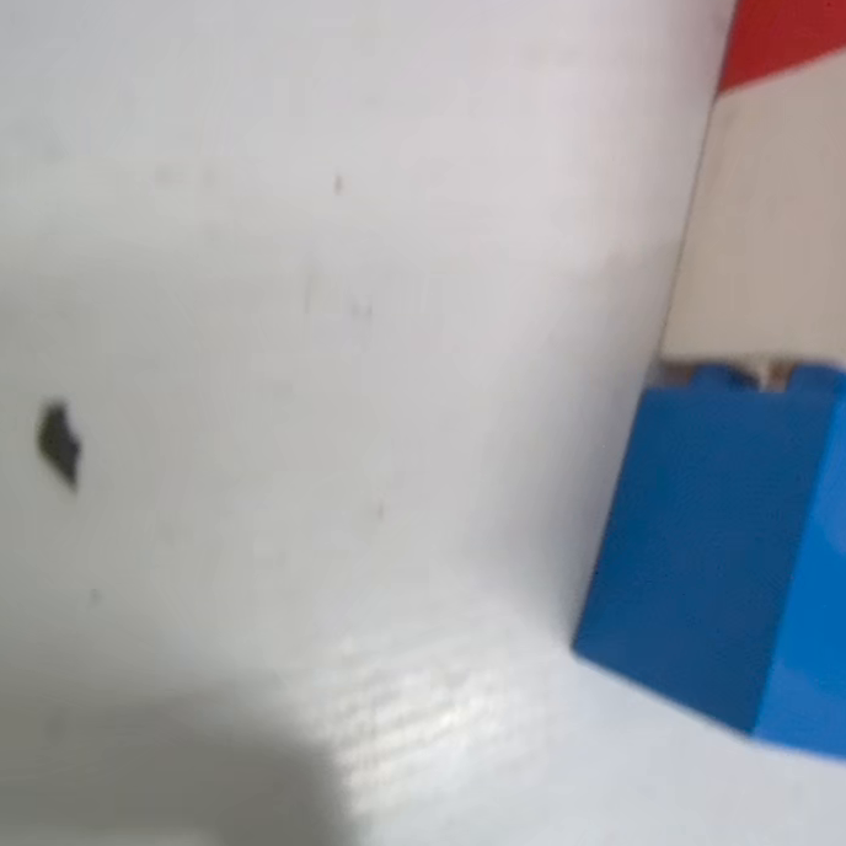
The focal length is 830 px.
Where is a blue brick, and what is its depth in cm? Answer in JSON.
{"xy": [770, 587], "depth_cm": 9.6}
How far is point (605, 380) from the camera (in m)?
0.117
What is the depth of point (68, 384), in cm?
8.4
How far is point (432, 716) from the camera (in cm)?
10.9
